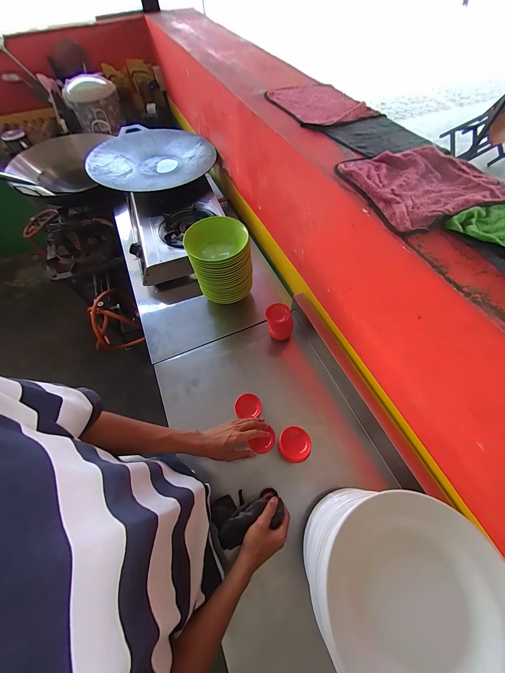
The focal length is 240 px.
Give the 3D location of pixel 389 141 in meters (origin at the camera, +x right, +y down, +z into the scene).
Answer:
(0.311, -0.442, 0.550)

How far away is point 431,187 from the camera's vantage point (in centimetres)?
44.8

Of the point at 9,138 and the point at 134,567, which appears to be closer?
the point at 134,567

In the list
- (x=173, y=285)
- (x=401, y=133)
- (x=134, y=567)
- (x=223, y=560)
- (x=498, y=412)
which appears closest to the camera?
(x=134, y=567)

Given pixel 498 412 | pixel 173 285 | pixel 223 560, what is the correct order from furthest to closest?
pixel 173 285, pixel 223 560, pixel 498 412

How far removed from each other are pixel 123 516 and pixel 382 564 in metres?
0.328

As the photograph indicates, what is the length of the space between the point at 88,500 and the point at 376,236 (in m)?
0.525

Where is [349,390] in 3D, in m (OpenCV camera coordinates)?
(0.302, 0.169, 0.757)

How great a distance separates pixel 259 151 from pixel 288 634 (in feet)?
3.843

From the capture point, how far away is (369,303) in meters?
0.501

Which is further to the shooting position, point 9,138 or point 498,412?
point 9,138

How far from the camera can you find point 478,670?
26.0 cm

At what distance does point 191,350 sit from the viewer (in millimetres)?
767

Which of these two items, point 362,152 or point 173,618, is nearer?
point 173,618

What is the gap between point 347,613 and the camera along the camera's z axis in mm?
299

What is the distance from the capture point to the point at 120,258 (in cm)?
115.9

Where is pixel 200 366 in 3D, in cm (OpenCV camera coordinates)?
(-16.1, 9.2, 74.4)

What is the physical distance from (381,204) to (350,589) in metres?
0.574

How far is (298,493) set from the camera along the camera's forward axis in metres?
0.580

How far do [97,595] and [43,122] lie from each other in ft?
7.966

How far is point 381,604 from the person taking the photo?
0.297m

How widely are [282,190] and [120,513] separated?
2.501 ft

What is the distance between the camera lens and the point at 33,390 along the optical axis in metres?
0.299
